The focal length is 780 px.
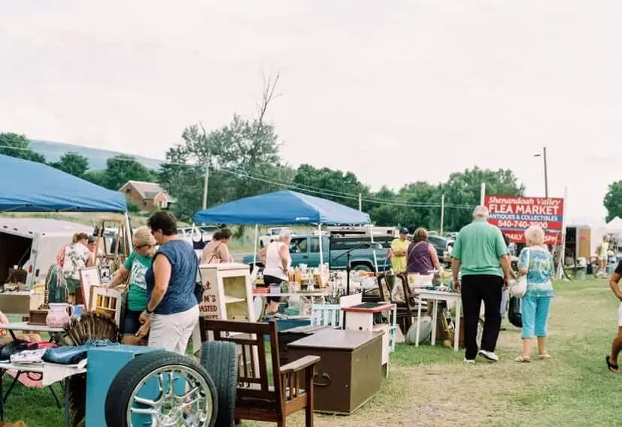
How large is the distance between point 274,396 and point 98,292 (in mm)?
2020

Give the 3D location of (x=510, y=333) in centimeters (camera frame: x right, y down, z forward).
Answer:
(295, 177, 1157)

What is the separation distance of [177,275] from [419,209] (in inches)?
2851

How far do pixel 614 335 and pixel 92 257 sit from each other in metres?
8.23

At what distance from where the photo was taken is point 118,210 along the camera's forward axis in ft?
27.6

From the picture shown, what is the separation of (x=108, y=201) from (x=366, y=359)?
3.34 metres

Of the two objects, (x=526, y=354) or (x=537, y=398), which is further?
(x=526, y=354)

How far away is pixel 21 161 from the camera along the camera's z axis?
7.75 metres

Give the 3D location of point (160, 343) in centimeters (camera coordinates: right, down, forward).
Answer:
(-104, 91, 543)

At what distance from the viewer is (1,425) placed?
455 cm

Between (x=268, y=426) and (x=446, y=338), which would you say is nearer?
(x=268, y=426)

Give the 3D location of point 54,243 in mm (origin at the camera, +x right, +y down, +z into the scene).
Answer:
(-5635, 653, 17188)

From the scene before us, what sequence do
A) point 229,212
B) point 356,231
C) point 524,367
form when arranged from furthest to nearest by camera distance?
point 356,231 > point 229,212 > point 524,367

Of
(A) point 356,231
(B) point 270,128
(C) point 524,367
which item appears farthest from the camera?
(B) point 270,128

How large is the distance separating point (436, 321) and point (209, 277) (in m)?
3.98

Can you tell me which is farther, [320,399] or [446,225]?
[446,225]

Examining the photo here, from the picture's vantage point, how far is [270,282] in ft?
35.3

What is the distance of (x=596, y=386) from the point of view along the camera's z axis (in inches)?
293

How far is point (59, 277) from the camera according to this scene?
7.78 meters

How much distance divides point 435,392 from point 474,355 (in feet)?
5.71

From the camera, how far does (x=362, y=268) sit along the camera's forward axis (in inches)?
933

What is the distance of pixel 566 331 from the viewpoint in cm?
1179

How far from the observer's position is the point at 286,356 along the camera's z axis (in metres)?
6.57
